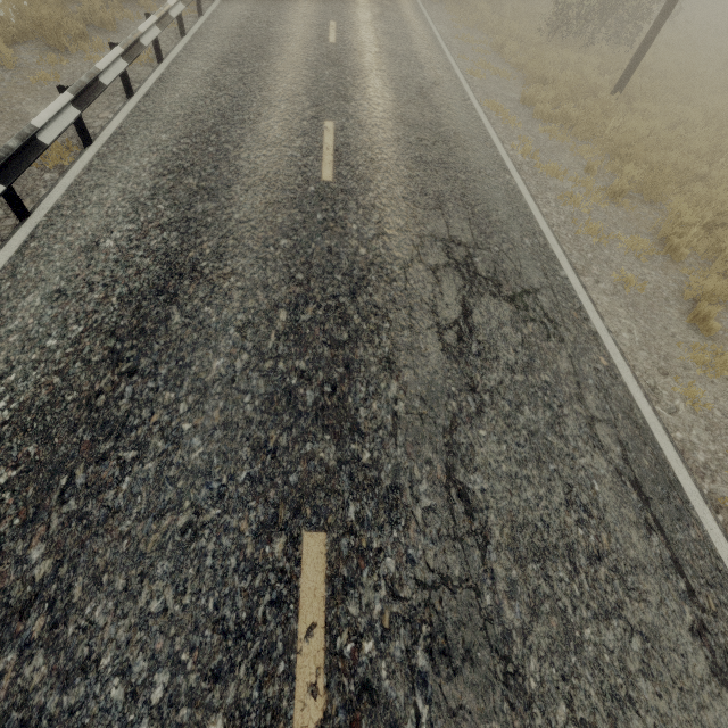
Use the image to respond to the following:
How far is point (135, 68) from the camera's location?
8.03 m

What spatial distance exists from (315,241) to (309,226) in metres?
0.33

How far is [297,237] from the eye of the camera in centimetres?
484

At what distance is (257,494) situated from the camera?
2881mm

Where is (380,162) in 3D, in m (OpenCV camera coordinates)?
(0.29, -3.55, 6.40)

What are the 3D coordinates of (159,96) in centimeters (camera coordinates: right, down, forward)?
(-392, -515, 699)

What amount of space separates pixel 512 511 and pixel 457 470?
545 mm

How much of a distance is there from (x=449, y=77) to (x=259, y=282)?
31.6 feet

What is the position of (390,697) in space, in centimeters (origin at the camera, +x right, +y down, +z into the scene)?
(17, 209, 228)

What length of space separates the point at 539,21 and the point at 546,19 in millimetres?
1239

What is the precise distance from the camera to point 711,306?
516cm

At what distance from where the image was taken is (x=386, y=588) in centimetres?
262

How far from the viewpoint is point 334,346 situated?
3.85 metres

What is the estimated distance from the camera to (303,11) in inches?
457

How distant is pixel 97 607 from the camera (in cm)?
236

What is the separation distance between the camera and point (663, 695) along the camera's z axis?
2.51 metres

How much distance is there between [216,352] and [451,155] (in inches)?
239

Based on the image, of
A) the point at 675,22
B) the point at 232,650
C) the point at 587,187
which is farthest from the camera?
the point at 675,22

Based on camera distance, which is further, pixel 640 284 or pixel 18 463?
pixel 640 284

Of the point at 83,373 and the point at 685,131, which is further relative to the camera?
the point at 685,131

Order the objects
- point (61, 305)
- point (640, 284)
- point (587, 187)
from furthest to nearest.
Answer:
point (587, 187) → point (640, 284) → point (61, 305)

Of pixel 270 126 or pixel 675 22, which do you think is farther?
pixel 675 22

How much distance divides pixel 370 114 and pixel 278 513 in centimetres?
796
